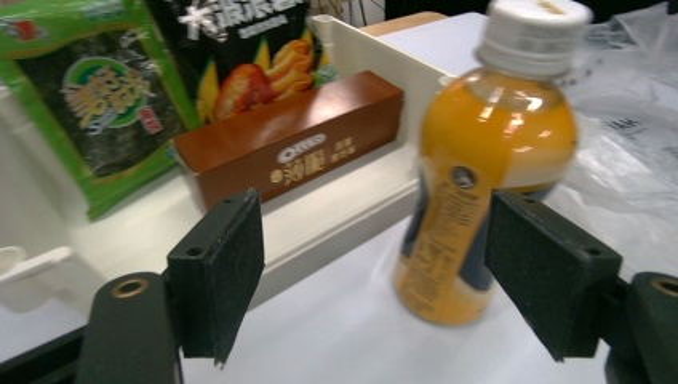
What's the range from the camera to the surface at (630, 104)? Use m.

~0.368 m

What is the distance between the camera and the surface at (518, 284)? Use m.

~0.086 m

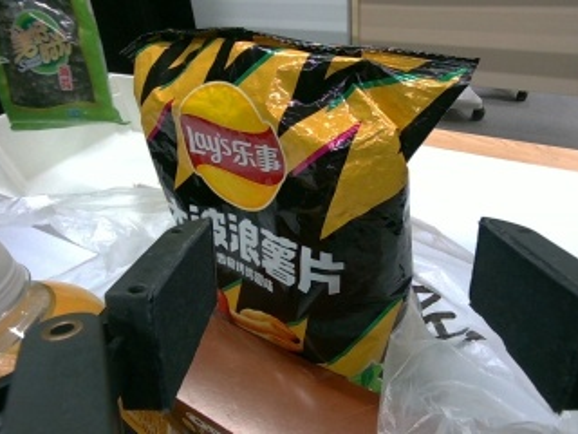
What's the range from the camera to the surface at (270, 313)? Use m.

~0.193 m

What is the distance between the camera and the surface at (557, 360)? Use m.

~0.070 m

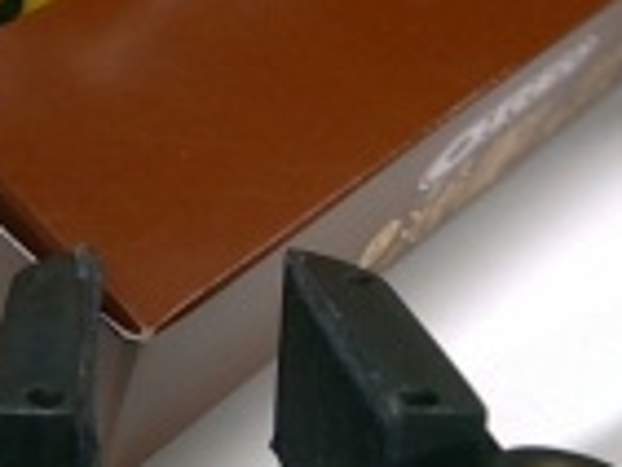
What's the range from the camera to the surface at (487, 147)? Use m.

~0.164 m

What is the distance between the camera and the surface at (324, 447)? Use m.

~0.087 m

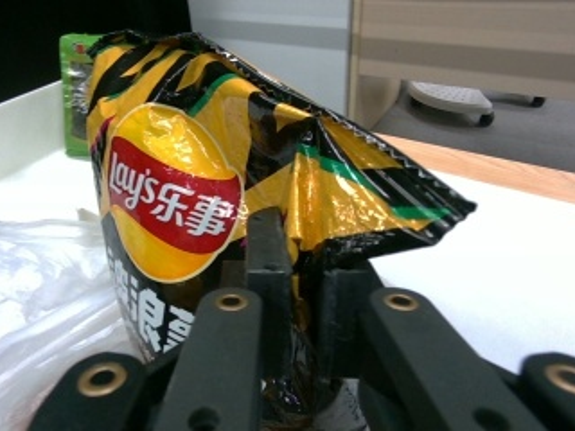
What's the range from the camera to the surface at (412, 148)? Use m.

~0.478 m

What is the distance between the camera and the surface at (520, 221)? Use m.

~0.343 m

